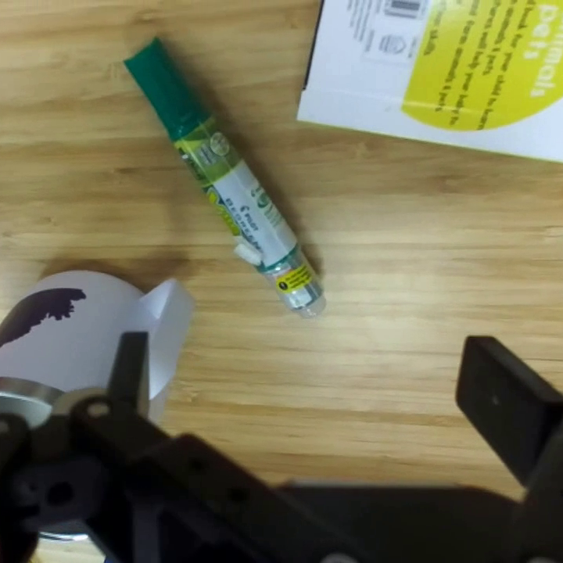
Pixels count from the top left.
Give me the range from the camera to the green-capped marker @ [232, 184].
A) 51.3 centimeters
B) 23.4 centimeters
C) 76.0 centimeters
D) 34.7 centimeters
B
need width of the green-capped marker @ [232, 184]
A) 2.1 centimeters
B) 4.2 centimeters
A
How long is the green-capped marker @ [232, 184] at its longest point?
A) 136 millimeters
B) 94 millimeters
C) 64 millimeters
A
